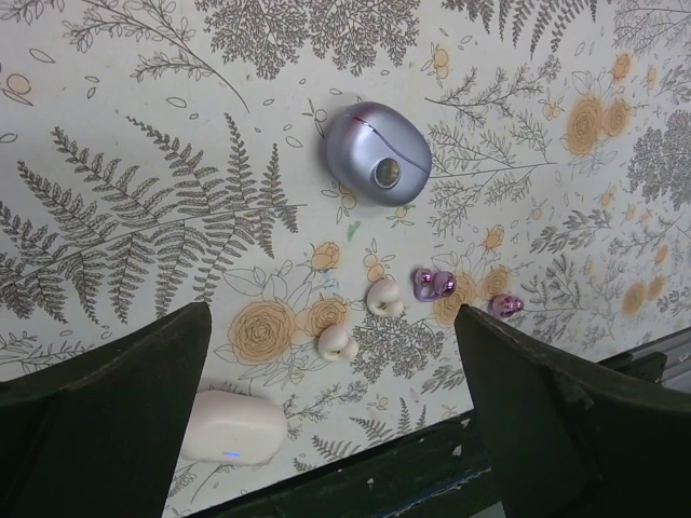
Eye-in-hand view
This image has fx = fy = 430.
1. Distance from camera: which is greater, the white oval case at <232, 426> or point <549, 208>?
Point <549, 208>, it's more distant.
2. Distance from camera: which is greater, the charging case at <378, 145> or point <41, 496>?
The charging case at <378, 145>, it's more distant.
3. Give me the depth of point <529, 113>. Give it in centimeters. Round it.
The camera is 30cm from point <529, 113>.
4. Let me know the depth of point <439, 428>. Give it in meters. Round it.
0.35m.
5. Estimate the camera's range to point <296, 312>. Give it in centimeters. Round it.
About 25cm from the camera.
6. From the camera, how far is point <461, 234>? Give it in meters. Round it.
The depth is 0.30m.
